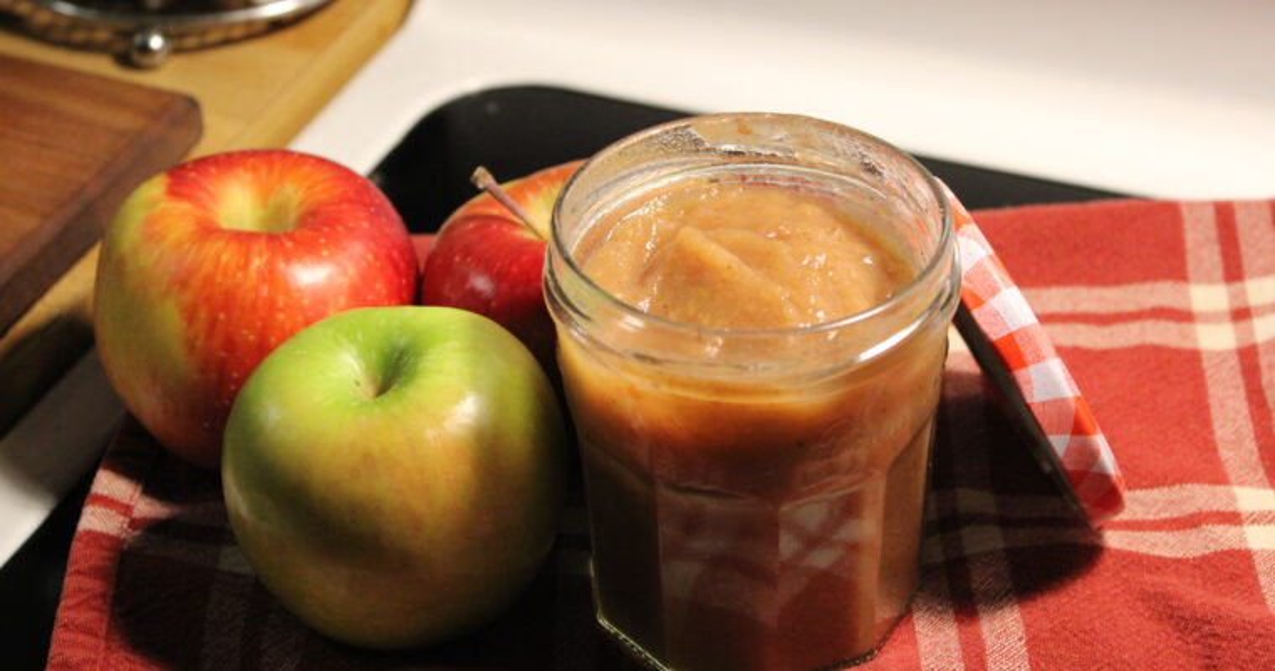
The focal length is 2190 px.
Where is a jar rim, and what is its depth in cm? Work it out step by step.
Position in the image: (784, 331)
Endpoints: (549, 230), (955, 234)
Apparent span = sqrt((955 - 549)**2 + (234 - 230)**2) = 406 px
Actual span ~ 7.7 cm
Distance = focal length * actual span / apparent span = 2190 * 7.7 / 406 = 41.5 cm
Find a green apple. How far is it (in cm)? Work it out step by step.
Position in the image: (396, 472)
Endpoints: (272, 592), (524, 348)
Apparent span = sqrt((524 - 272)**2 + (592 - 348)**2) = 351 px
Actual span ~ 7.1 cm
Distance = focal length * actual span / apparent span = 2190 * 7.1 / 351 = 44.3 cm
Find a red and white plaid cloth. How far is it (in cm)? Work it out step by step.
Position in the image: (988, 495)
Endpoints: (57, 629), (1274, 428)
Apparent span = sqrt((1274 - 57)**2 + (629 - 428)**2) = 1233 px
Actual span ~ 27.7 cm
Distance = focal length * actual span / apparent span = 2190 * 27.7 / 1233 = 49.2 cm
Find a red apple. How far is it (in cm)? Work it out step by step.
Position in the image: (235, 280)
Endpoints: (108, 374), (366, 180)
Apparent span = sqrt((366 - 108)**2 + (374 - 180)**2) = 323 px
Actual span ~ 7.3 cm
Distance = focal length * actual span / apparent span = 2190 * 7.3 / 323 = 49.5 cm
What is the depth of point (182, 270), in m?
0.486
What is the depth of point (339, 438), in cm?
43.6
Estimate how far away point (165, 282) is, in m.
0.487
